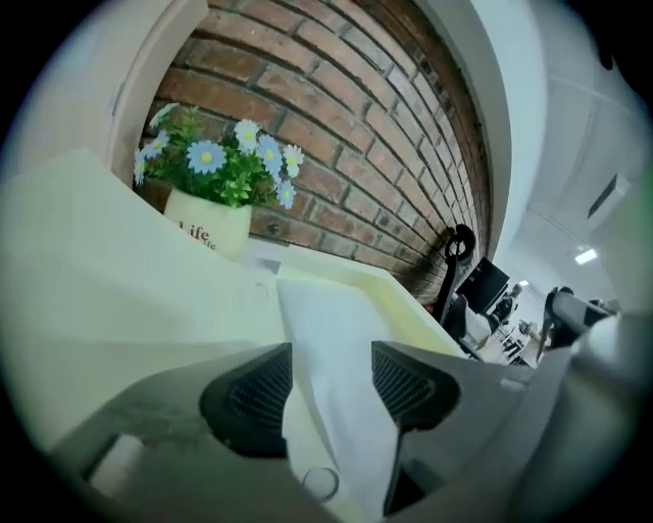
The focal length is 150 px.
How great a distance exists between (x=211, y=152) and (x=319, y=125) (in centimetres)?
19.8

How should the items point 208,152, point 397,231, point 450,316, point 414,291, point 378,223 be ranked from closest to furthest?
point 208,152 → point 378,223 → point 397,231 → point 414,291 → point 450,316

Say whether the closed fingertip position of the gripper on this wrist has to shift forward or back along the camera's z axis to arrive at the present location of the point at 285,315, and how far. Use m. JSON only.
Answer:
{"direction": "forward", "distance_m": 0.063}

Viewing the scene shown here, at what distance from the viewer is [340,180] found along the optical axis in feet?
0.95

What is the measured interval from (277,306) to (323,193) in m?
0.23

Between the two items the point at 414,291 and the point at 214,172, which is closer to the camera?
the point at 214,172

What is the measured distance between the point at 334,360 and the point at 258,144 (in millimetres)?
219

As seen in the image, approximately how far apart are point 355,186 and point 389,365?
1.082 ft

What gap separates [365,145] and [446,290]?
52.9 cm

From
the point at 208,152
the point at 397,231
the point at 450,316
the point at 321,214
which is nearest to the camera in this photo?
the point at 208,152

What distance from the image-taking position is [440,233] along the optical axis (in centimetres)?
60.2

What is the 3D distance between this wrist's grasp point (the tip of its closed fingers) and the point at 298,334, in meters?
0.07

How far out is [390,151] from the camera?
290 mm

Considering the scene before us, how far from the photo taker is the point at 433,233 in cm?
57.4

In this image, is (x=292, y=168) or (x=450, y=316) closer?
(x=292, y=168)

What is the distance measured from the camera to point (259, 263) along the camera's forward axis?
0.738 feet

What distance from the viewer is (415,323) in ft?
0.71

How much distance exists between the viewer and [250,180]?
142 mm

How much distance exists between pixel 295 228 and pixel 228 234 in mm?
159

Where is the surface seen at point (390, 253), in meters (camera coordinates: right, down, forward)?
(0.208, -0.039, 0.518)

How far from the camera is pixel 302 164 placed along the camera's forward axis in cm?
24.2

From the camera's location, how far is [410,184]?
0.37 metres

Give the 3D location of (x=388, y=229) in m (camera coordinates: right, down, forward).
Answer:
(0.172, -0.106, 0.439)

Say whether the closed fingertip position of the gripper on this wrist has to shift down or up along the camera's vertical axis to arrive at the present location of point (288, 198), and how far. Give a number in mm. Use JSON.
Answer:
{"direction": "up", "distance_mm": 139}

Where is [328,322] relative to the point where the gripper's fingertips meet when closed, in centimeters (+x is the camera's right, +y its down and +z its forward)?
(-1.1, 2.1, 8.4)

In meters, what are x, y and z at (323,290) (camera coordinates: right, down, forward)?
(-0.011, 0.041, 0.246)
